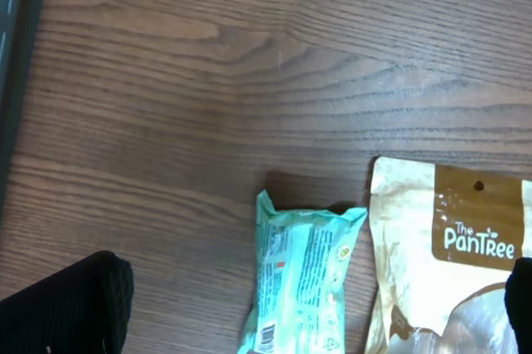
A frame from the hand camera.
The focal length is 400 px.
Which side of the tan PanTree pouch is its far side from the gripper, left or right, as the camera sees it? -> right
With image x growing to the right, if the target is the tan PanTree pouch and the gripper is at the teal packet located at (305, 238), is the error (target x minus gripper x) positive or negative? -> positive
